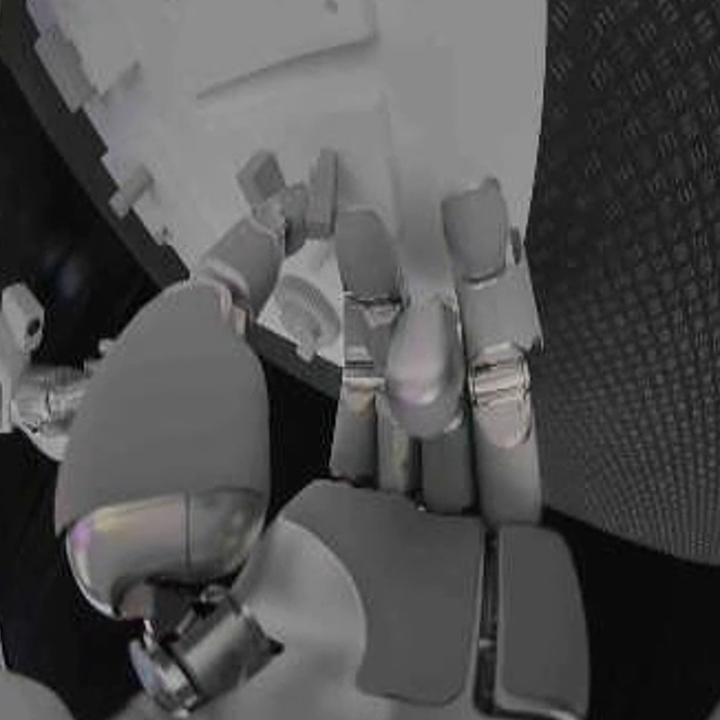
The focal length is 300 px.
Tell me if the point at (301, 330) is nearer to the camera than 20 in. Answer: yes
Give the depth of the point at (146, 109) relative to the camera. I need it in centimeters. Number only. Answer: 14.1
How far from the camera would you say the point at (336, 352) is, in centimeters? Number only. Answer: 27.5
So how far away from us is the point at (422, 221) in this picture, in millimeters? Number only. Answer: 132
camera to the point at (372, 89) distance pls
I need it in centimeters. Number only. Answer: 9.5
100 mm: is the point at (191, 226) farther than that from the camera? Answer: yes
